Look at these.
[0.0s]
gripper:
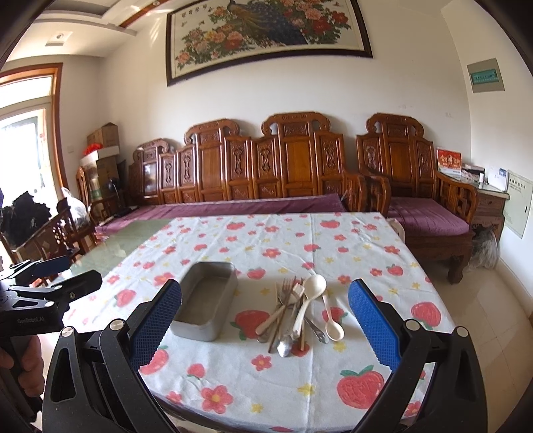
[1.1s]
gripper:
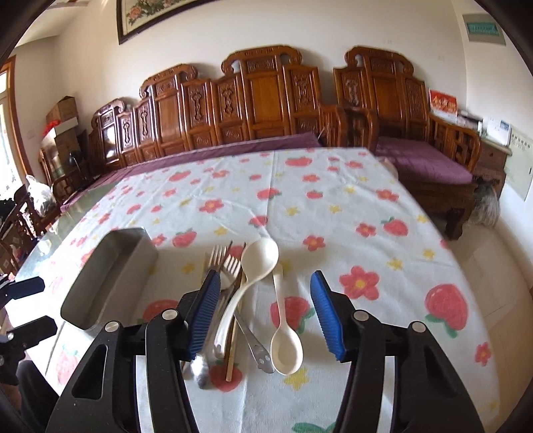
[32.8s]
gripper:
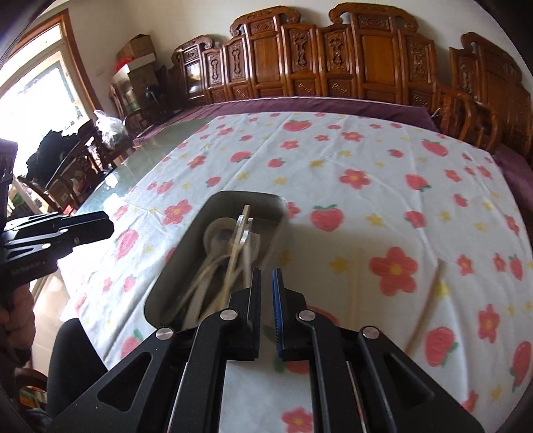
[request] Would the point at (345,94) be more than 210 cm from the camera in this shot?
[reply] No.
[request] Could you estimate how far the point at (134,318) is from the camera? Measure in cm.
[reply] ~24.3 cm.
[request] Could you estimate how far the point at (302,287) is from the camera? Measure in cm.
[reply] ~23.3 cm.
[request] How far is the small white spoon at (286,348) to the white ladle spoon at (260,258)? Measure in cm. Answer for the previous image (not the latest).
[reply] ~13.3 cm.
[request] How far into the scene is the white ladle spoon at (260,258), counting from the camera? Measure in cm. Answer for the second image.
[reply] ~28.7 cm.
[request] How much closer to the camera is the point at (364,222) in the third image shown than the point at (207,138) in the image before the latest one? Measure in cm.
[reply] 99.8 cm.
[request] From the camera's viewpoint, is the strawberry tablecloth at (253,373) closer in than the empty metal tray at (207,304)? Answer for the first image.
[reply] Yes.
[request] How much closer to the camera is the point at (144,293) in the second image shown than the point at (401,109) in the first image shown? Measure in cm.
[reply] 90.8 cm.
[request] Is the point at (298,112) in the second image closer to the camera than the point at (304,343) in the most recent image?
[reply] No.
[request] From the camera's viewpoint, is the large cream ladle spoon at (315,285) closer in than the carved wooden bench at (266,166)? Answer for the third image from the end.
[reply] Yes.
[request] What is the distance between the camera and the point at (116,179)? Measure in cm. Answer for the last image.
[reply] ~62.0 cm.
